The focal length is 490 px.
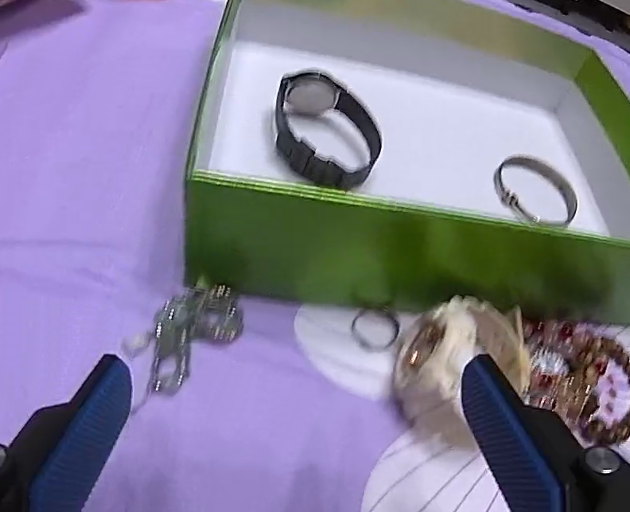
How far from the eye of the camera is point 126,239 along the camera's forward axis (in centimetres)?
21.5

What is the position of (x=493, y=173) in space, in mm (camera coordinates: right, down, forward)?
(118, -53, 303)

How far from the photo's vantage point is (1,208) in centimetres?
20.5

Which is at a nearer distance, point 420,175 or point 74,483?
point 74,483

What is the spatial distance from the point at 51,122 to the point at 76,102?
0.86 inches

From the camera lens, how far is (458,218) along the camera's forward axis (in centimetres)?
17.2

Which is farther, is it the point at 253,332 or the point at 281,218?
the point at 253,332

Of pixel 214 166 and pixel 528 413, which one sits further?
pixel 214 166

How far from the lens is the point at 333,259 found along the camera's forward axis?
19.3 cm

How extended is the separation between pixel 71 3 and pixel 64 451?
36.4 centimetres

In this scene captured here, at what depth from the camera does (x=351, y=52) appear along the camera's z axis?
0.332m

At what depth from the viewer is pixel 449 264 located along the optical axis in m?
0.197

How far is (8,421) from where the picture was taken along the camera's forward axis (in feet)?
0.512

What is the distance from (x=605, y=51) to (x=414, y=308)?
1.764 feet

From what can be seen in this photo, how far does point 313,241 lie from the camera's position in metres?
0.182

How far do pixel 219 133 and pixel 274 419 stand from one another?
15.9cm

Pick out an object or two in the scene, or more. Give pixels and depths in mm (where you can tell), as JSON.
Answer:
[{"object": "small ring", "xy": [375, 329]}, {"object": "silver chain", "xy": [188, 333]}, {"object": "black watch", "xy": [327, 130], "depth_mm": 289}, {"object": "green box", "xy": [438, 257], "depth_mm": 192}, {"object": "silver bangle", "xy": [534, 191]}]

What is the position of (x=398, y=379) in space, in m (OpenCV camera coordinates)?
(0.035, 0.052, 0.201)
